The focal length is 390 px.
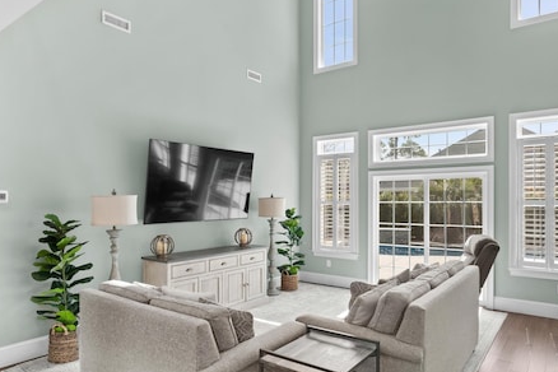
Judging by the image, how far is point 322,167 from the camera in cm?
720

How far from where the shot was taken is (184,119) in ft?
17.4

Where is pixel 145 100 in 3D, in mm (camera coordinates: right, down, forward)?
(-1587, -1015, 4848)

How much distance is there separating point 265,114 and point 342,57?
1.82 metres

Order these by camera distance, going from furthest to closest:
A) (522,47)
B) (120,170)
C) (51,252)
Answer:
(522,47), (120,170), (51,252)

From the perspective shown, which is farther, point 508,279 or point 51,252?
point 508,279

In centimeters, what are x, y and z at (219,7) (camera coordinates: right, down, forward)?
(-84, -255, 589)

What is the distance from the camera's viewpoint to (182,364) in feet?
6.78

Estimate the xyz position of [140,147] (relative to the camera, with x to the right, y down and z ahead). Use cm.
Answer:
(-163, -45, 477)

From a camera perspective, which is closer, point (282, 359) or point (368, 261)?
point (282, 359)

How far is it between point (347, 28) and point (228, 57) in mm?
2449

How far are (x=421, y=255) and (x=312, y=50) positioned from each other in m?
4.14

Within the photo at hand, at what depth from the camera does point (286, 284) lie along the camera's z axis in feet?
21.2

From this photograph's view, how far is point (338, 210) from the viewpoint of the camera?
6980mm

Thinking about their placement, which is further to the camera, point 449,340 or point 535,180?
point 535,180

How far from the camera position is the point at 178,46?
5.28m

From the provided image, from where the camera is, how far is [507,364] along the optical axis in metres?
3.51

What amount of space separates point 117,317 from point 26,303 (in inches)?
74.1

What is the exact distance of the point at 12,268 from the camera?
3631 millimetres

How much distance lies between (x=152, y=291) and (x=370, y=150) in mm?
4754

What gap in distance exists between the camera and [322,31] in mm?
7514

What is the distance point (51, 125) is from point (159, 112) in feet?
4.29

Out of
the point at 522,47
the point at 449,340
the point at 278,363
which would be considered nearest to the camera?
the point at 278,363
